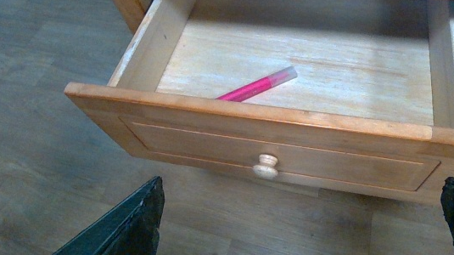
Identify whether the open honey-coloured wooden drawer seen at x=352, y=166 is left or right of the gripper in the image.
It's right for the open honey-coloured wooden drawer seen at x=352, y=166.
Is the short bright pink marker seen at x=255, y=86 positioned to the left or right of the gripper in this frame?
Looks like left.
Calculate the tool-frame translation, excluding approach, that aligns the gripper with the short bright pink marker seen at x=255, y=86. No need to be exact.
The alignment correction needed for the short bright pink marker seen at x=255, y=86 in the end effector's frame is 2 cm to the left and 11 cm down.
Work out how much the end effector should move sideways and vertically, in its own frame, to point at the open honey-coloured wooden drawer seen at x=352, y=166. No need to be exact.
The sideways and vertical offset from the gripper's axis to the open honey-coloured wooden drawer seen at x=352, y=166 is 7 cm to the right and 13 cm down.
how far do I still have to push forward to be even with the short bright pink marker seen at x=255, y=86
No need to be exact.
Around 29 cm to go.
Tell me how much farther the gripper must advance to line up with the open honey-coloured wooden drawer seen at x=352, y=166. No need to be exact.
Estimated 17 cm.
